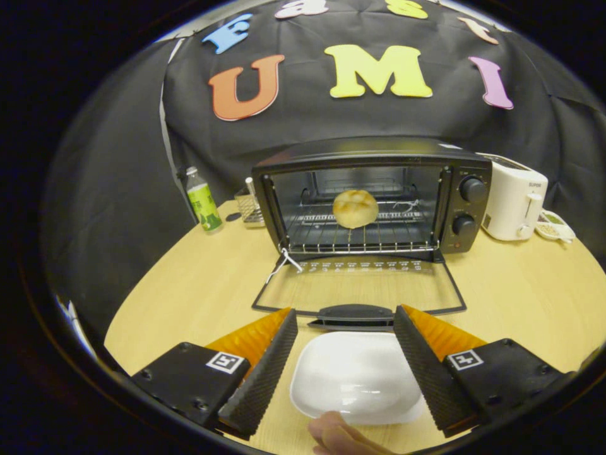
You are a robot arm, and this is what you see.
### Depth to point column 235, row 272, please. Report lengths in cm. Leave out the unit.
37

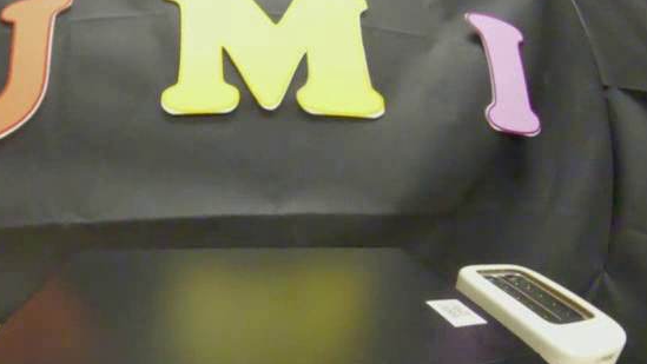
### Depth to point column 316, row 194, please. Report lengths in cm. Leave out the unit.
56

